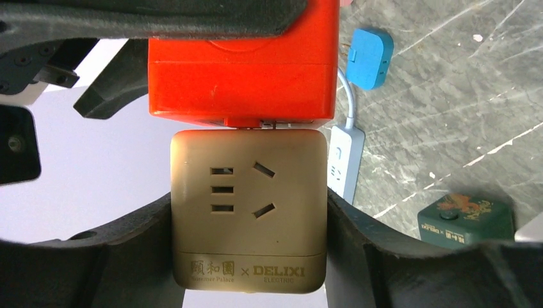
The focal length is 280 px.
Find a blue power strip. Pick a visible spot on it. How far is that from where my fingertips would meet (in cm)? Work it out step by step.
Where the fingertips would meet: at (259, 188), depth: about 14.9 cm
Blue power strip: at (372, 44), depth: about 31.3 cm
Ahead = object depth - fingertip depth = 31.3 - 14.9 = 16.4 cm
Right of the fingertips: about 12.2 cm
Down from the fingertips: about -14.4 cm
Straight-line distance = sqrt(ahead^2 + right^2 + down^2) = sqrt(16.4^2 + 12.2^2 + (-14.4)^2) = 25.0 cm
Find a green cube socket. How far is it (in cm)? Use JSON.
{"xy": [462, 221], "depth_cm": 23.3}
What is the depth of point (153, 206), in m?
0.10
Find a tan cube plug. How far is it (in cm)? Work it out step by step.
Position in the image: (250, 173)
Edge pixels: (249, 129), (249, 291)
Size in the image = 291 - 129 = 162 px
Physical size: about 5.5 cm
Distance from the camera = focal length * physical size / size in the image = 280 * 5.5 / 162 = 9.5 cm
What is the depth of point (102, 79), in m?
0.15
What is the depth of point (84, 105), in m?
0.15
